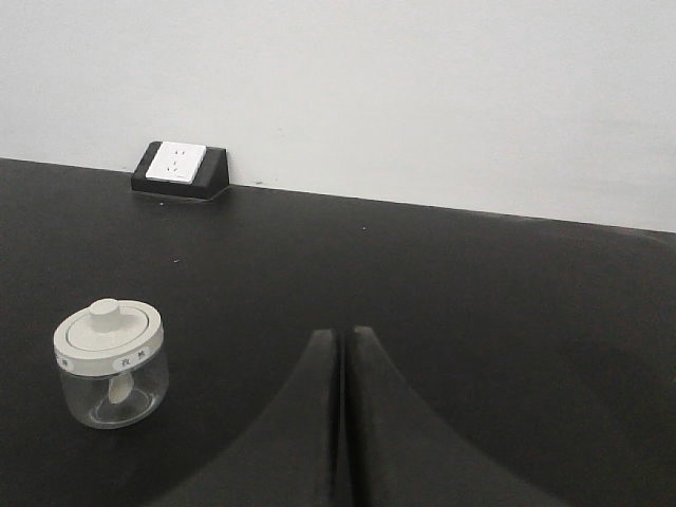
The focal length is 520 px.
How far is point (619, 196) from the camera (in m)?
0.837
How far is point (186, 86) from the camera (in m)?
0.916
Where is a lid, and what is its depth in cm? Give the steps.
Location: (111, 337)
Edges: (108, 299), (108, 374)
Size in the image = 374 − 299 = 75 px
Actual size ≈ 5.9 cm
Depth = focal length × actual size ÷ size in the image = 520 × 5.9 ÷ 75 = 40.9 cm
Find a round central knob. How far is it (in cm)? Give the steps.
Location: (104, 311)
Edges: (102, 299), (109, 331)
Size in the image = √((109 − 102)² + (331 − 299)²) = 33 px
Actual size ≈ 2.6 cm
Depth = focal length × actual size ÷ size in the image = 520 × 2.6 ÷ 33 = 41.0 cm
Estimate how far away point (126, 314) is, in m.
0.438
